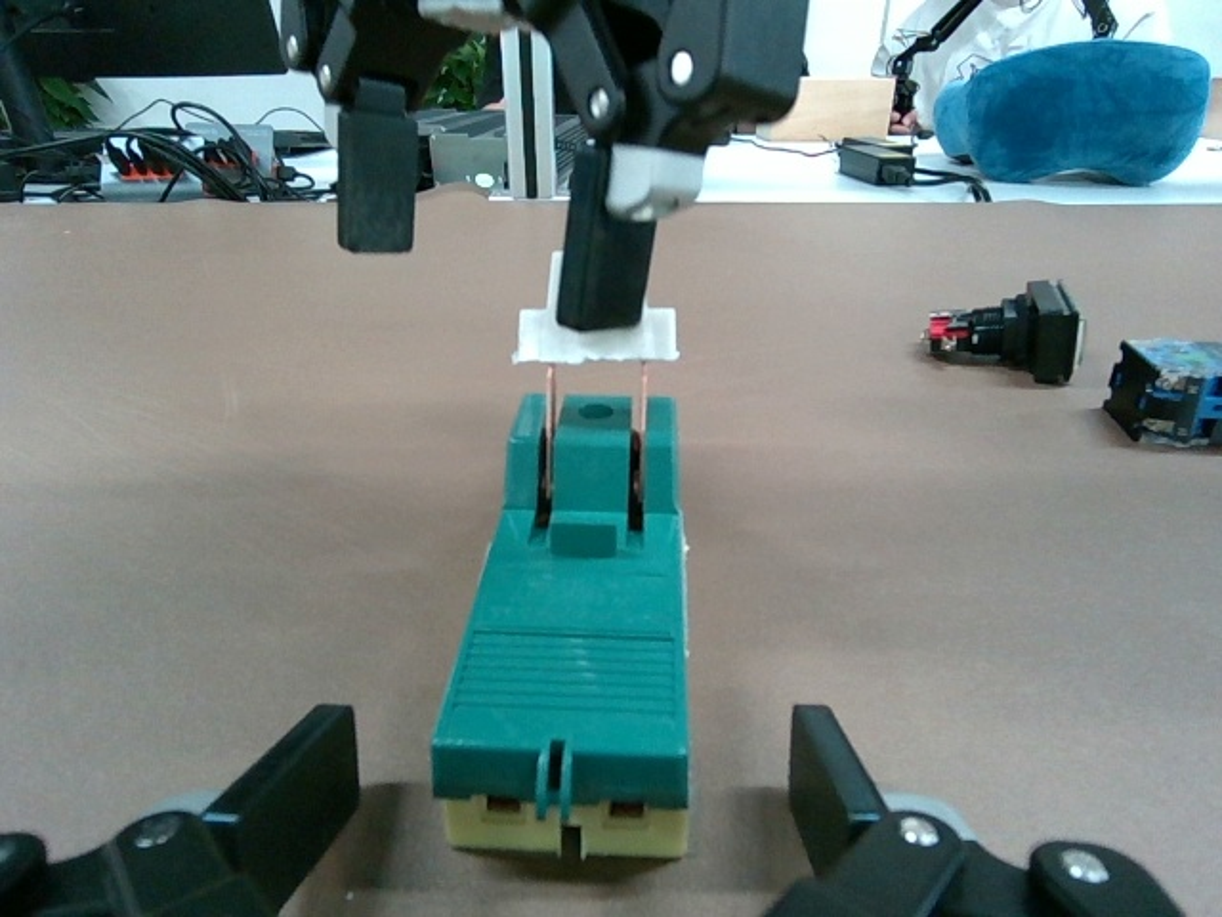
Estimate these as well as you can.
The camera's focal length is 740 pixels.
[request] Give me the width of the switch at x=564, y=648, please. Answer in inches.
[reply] Around 1.7 in, I'd say.
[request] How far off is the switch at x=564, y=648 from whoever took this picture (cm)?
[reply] Around 14.0 cm.
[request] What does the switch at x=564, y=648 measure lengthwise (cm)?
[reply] around 10.3 cm
